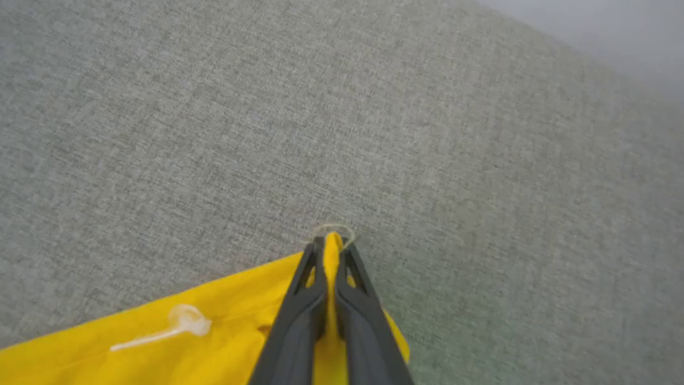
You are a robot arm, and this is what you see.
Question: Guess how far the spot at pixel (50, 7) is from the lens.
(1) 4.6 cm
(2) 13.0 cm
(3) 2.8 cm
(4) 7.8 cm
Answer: 2

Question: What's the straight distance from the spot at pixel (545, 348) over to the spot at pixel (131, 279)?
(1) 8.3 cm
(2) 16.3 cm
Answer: 2

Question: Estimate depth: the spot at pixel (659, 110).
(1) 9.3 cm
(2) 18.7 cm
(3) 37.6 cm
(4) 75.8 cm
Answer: 2

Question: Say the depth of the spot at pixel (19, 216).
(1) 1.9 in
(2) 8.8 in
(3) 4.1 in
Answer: 3

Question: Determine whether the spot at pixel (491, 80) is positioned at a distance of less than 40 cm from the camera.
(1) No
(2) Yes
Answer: 2

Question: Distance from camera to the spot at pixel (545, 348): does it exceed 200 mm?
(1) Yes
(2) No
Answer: 2

